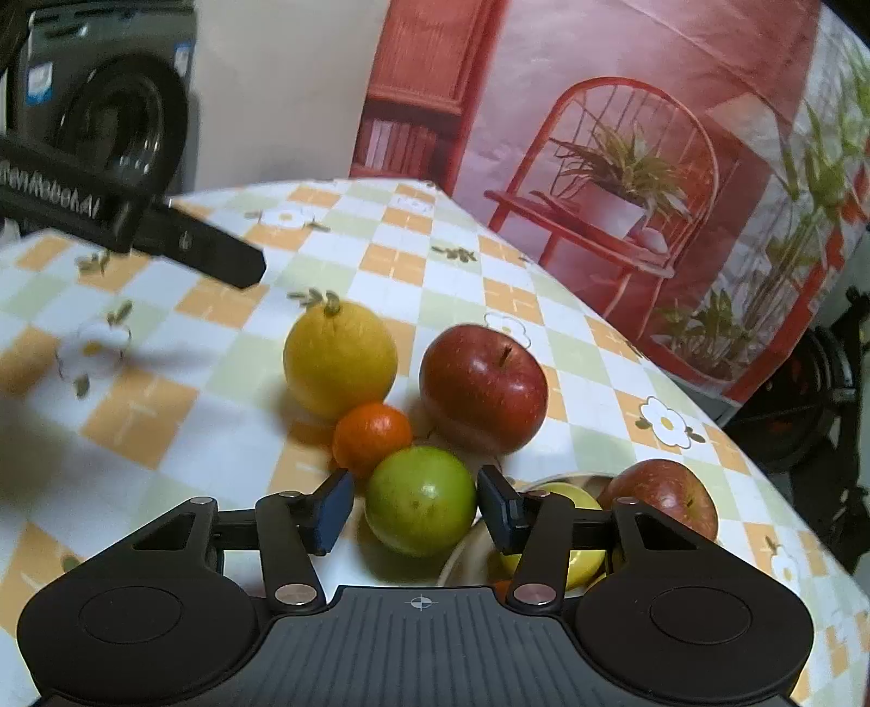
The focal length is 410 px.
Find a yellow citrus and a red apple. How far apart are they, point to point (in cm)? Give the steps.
Yellow citrus: pixel (340, 357), depth: about 17.0 cm
Red apple: pixel (484, 386), depth: about 18.1 cm
Gap across the image: about 6.4 cm
Depth gap = 18.1 - 17.0 = 1.1 cm
Straight-line distance = sqrt(gap across the image^2 + depth gap^2) = sqrt(6.4^2 + 1.1^2) = 6.5 cm
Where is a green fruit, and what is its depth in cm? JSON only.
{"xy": [420, 501], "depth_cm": 14.1}
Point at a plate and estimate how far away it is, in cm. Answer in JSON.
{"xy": [463, 555], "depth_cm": 14.6}
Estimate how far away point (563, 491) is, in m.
0.148
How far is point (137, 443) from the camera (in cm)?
16.4
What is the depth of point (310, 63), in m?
0.807
